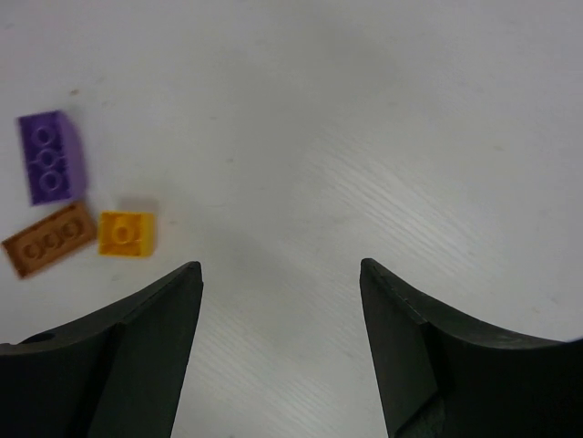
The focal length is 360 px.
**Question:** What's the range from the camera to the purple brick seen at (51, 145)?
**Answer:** Looking through the camera, the purple brick seen at (51, 145) is about 25.1 cm away.

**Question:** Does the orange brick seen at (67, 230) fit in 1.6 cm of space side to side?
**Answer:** No

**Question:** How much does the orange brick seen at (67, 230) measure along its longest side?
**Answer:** The object referred to as the orange brick seen at (67, 230) is roughly 6.6 cm long.

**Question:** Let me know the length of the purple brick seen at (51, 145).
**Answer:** The object referred to as the purple brick seen at (51, 145) is roughly 6.2 cm long.

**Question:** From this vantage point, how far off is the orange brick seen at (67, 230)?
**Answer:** The depth of the orange brick seen at (67, 230) is 26.3 cm.

